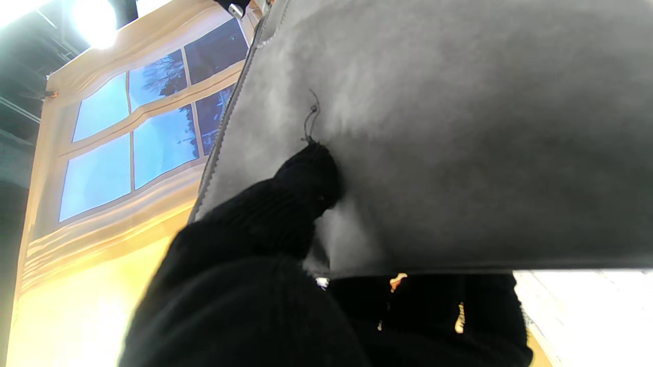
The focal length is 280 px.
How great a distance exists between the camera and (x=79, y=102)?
0.964 metres

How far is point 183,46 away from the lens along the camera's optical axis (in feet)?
3.199

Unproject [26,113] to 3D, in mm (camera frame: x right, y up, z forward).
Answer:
(-2703, 659, 2472)

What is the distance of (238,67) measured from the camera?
2.806 feet

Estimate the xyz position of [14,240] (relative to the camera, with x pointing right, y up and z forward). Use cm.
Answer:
(-233.9, -41.1, 205.0)

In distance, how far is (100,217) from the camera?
2.286 ft

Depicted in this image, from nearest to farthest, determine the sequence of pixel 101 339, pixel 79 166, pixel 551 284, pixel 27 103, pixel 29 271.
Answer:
pixel 551 284, pixel 101 339, pixel 29 271, pixel 79 166, pixel 27 103

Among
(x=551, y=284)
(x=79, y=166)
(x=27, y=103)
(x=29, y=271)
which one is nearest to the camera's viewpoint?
(x=551, y=284)

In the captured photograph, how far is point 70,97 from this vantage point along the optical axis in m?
0.993

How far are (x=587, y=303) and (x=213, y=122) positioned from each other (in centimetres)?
82.5

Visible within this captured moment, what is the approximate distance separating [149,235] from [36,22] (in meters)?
3.638

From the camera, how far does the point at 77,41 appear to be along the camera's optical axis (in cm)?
305.9

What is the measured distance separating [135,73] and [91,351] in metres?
0.860

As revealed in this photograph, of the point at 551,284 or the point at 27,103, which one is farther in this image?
the point at 27,103

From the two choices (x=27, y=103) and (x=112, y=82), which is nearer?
(x=112, y=82)

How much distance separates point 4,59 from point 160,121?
115.87 inches

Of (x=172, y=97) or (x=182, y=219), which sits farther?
(x=172, y=97)

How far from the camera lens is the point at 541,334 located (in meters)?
0.453

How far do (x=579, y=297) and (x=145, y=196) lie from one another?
843 mm

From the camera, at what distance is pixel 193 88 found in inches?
34.00

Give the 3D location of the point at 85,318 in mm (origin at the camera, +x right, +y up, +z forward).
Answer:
(-508, -281, 583)

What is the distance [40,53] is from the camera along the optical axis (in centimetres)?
268.2

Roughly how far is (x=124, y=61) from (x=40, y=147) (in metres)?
0.399
